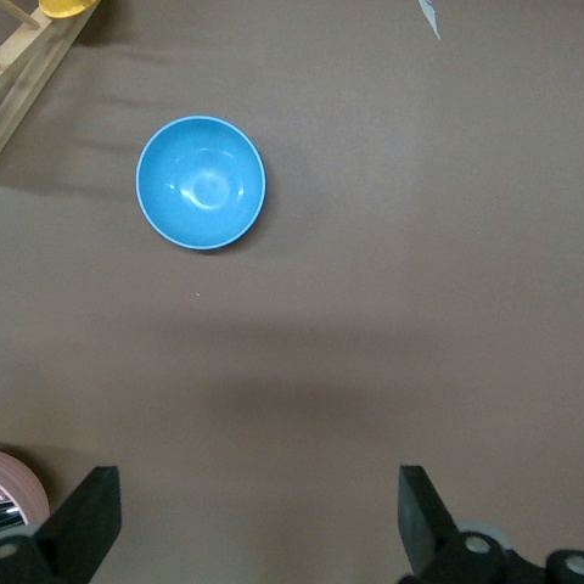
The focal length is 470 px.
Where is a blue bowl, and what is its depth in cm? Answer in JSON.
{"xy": [201, 183], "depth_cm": 52.6}
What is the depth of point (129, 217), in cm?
54.5
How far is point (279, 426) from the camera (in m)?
0.58
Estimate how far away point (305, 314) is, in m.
0.55
